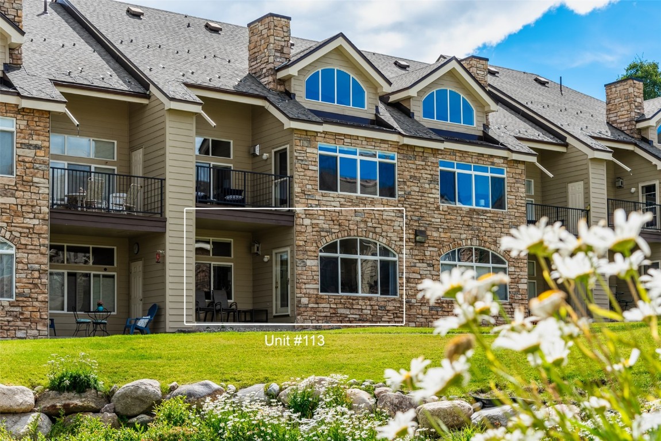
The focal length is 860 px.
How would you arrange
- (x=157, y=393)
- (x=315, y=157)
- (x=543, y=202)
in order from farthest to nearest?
(x=543, y=202), (x=315, y=157), (x=157, y=393)

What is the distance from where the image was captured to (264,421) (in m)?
11.1

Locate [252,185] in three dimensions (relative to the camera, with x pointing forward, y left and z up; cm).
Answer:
(2308, 210, 93)

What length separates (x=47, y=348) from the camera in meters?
15.1

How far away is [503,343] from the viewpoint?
2.36 meters

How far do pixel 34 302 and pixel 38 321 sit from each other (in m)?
0.41

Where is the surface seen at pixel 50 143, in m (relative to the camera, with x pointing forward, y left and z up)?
(20.52, 6.68, 1.83)

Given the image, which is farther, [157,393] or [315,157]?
[315,157]

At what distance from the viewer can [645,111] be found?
3225cm

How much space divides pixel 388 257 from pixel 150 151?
6916 millimetres

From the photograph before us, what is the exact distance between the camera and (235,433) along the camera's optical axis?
1095cm

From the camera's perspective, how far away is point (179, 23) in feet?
86.1

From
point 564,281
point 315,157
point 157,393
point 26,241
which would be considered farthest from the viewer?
point 315,157

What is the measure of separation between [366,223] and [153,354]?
9313 mm

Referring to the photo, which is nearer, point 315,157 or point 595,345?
point 595,345

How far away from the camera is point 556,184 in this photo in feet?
95.9

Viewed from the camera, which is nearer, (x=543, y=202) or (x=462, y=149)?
(x=462, y=149)

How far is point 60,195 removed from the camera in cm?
2005

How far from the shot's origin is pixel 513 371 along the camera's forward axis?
14414 millimetres

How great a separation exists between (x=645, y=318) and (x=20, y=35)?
19.3 m

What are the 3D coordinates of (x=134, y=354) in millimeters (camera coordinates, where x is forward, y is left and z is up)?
(14945, 3398, -2320)

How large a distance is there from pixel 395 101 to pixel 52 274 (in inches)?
438

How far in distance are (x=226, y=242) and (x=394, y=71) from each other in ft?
31.7
